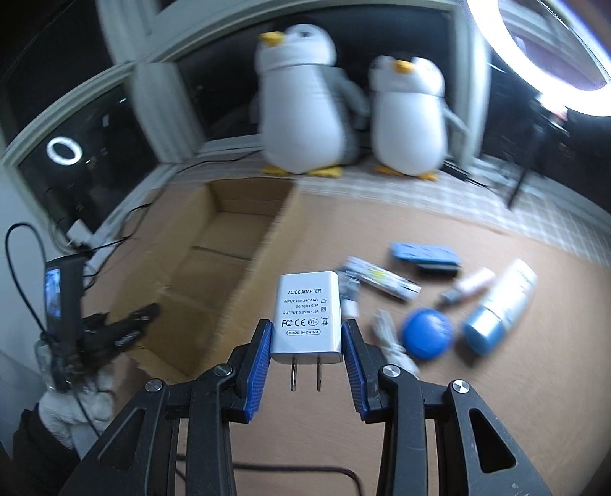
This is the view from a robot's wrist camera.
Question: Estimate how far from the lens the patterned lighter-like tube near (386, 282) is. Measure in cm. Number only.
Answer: 23.4

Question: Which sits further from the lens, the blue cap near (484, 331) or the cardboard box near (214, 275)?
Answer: cardboard box

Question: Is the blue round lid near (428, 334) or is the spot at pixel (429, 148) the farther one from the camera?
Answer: spot at pixel (429, 148)

